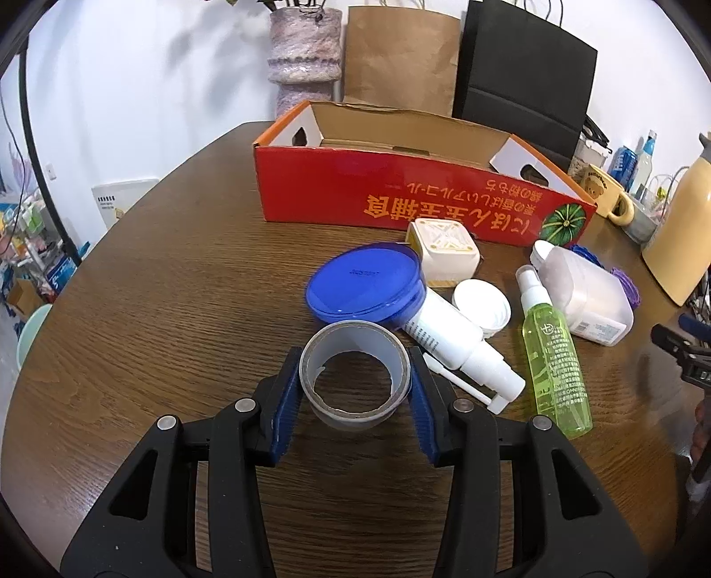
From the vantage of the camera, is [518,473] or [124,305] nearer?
[518,473]

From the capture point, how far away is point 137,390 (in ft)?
0.366

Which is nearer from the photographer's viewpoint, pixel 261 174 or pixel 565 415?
pixel 565 415

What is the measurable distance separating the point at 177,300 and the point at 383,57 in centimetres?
47.7

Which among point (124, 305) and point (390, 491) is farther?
point (124, 305)

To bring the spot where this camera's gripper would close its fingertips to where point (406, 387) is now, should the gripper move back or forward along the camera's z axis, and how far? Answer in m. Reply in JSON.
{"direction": "back", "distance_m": 0.034}

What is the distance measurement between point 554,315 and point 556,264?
51 mm

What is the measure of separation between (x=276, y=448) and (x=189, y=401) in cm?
8.8

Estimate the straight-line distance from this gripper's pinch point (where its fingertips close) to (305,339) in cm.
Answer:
3.3

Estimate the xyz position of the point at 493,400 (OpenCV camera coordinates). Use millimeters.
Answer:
(73, 62, 121)

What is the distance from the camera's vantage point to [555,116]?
322 mm

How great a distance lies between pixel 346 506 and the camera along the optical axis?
90 millimetres

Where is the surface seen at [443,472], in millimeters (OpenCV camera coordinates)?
(42, 90, 102)

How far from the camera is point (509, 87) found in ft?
1.034

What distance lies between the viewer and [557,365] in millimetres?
114

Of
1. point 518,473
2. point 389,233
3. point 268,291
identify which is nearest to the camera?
point 518,473

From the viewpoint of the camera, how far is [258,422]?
6.8cm

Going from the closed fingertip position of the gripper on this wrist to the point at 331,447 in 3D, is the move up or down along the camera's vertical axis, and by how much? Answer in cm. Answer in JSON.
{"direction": "down", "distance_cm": 4.2}

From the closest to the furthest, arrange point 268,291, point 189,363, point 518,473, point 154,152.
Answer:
point 518,473 < point 189,363 < point 268,291 < point 154,152

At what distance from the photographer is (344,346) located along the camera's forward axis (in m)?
0.125

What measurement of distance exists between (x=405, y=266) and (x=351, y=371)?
6.3cm

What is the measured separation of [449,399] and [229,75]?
66.7cm

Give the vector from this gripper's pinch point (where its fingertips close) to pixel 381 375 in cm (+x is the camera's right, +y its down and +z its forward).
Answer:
(1.5, 1.4, 0.7)

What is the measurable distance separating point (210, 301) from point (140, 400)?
80 millimetres

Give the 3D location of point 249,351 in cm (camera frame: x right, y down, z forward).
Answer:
(-5.7, 3.8, 14.1)

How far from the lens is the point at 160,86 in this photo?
41.5cm

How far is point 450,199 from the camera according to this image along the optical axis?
19.9 centimetres
